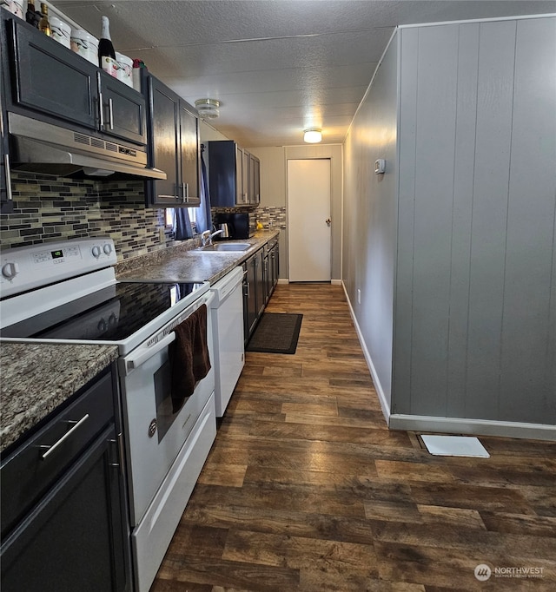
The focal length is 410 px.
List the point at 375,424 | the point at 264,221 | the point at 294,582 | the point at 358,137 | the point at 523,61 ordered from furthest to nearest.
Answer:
1. the point at 264,221
2. the point at 358,137
3. the point at 375,424
4. the point at 523,61
5. the point at 294,582

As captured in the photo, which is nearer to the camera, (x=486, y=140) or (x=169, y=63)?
(x=486, y=140)

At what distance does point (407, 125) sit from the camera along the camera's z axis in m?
2.14

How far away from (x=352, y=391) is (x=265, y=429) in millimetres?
782

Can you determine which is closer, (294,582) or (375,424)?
(294,582)

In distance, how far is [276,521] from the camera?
1.70m

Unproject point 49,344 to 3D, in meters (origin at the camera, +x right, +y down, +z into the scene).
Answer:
(-0.65, 0.14, 1.17)

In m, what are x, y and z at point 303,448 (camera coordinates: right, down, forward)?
(0.14, 0.83, 2.22)

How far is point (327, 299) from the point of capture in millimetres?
5641

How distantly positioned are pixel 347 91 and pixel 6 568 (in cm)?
355

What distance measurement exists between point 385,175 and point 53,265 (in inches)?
74.3

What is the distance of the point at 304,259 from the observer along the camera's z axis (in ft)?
22.2

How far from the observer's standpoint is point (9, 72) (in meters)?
1.22

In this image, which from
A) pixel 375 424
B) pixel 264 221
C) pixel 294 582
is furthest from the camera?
pixel 264 221

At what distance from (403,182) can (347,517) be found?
1.65m

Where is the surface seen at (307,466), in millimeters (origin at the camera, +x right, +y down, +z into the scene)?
(151, 862, 2066)

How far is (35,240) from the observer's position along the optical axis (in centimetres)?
174

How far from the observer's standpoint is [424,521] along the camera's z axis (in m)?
1.69

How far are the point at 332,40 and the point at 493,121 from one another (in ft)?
3.25

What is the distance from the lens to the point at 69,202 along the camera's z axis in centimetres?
202

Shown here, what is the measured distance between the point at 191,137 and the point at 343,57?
3.88 feet

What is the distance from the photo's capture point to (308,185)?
6535mm

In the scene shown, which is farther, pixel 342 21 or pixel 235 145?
pixel 235 145
